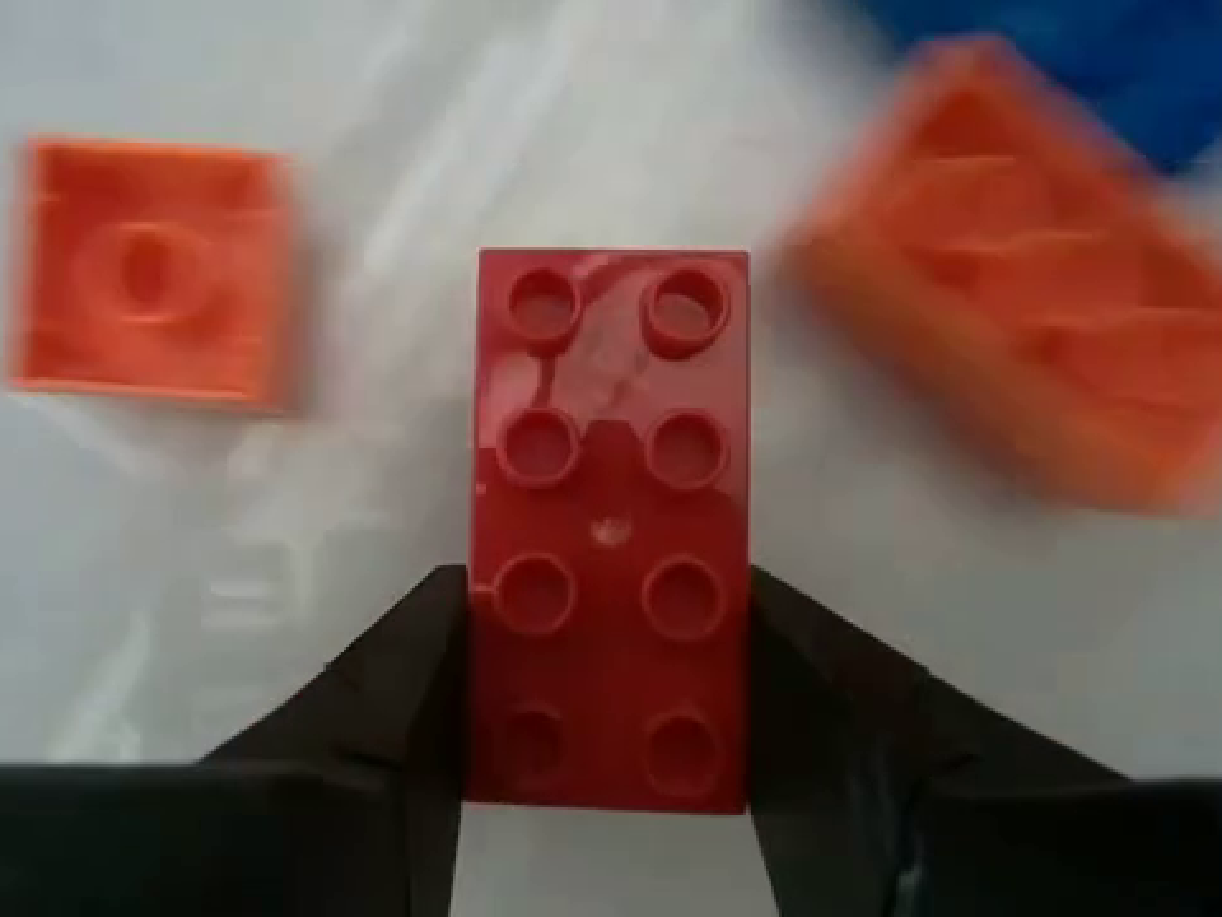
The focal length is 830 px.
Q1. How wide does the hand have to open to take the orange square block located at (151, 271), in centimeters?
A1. 3.3 cm

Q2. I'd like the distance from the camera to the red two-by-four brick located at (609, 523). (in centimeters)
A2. 9.0 cm

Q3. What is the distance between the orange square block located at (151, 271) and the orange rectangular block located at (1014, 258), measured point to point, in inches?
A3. 4.4 in

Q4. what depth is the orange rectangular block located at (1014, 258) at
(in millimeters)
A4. 107 mm

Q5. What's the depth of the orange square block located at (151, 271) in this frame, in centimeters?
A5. 10.3 cm

